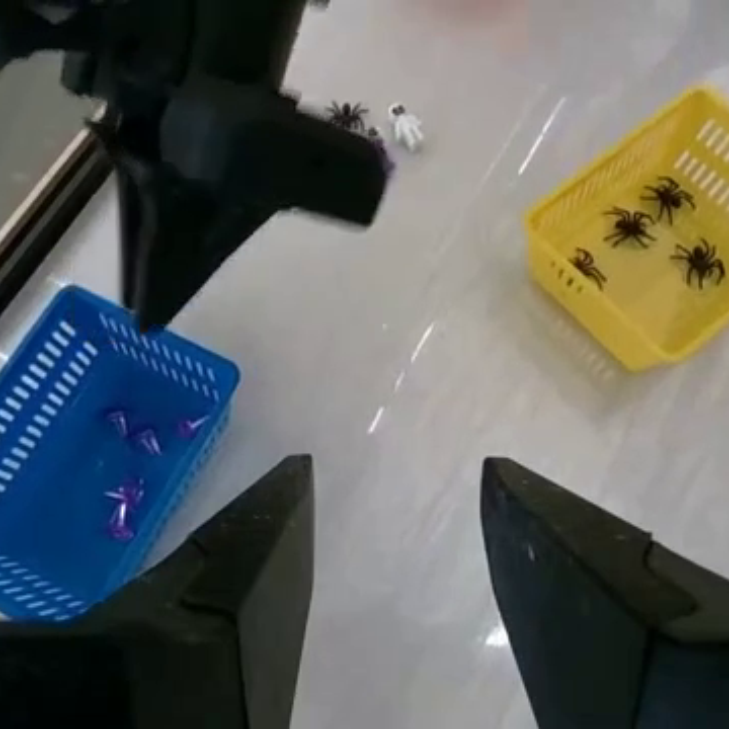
Query: Is the black toy spider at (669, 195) neither right of the centre nor in the exact middle of the photo?
A: no
B: yes
Result: A
Query: Should someone behind the camera, looking the same way, grab the black toy spider with their right or left hand if they want to reach across their body?
A: left
B: right
Result: A
